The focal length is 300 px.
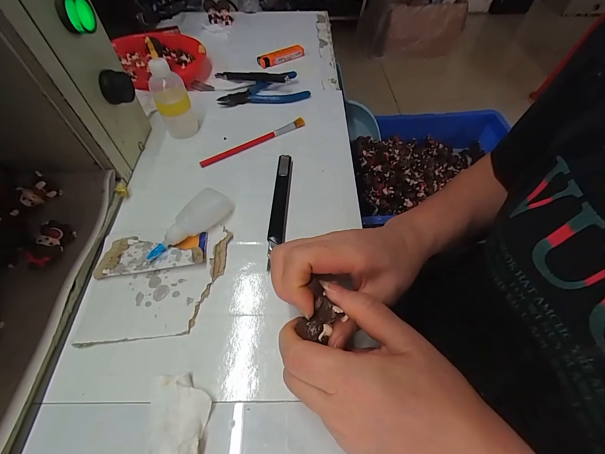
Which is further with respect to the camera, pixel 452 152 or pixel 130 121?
pixel 452 152

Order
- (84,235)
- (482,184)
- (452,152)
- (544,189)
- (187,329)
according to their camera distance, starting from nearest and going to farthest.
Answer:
(544,189) < (187,329) < (84,235) < (482,184) < (452,152)

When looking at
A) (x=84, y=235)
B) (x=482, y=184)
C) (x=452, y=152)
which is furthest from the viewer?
(x=452, y=152)

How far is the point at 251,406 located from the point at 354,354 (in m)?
0.10

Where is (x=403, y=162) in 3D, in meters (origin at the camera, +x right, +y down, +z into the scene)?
(0.264, -0.170, 0.778)

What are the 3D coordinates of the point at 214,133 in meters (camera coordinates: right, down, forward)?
(-0.114, -0.121, 0.385)

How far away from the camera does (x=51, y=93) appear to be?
0.783 feet

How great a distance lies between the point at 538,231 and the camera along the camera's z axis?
195 mm

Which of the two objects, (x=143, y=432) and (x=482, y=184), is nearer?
(x=143, y=432)

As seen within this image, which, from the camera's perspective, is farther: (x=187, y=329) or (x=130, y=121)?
(x=130, y=121)

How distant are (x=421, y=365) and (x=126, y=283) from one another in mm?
244

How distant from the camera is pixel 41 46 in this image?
0.731ft

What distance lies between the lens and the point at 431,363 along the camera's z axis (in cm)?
17.3

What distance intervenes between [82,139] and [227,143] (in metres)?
0.15

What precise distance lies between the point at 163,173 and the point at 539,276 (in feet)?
1.17

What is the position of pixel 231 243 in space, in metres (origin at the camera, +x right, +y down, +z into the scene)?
(-0.069, 0.016, 0.289)

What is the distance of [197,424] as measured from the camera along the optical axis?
0.20 meters

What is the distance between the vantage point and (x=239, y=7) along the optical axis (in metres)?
0.61

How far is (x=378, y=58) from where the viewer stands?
181.9 centimetres

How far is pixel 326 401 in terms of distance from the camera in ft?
0.56

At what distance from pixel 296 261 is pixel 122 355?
16.3 centimetres

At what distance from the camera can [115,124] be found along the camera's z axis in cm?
31.1

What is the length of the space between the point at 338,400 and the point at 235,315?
11.7 cm
